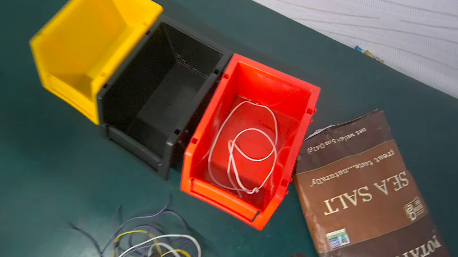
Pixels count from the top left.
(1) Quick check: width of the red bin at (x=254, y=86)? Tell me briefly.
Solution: Around 4.7 in across.
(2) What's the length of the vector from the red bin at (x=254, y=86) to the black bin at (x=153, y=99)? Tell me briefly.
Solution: About 6.7 in.
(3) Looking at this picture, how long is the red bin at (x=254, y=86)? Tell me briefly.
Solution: 7.3 in, roughly.
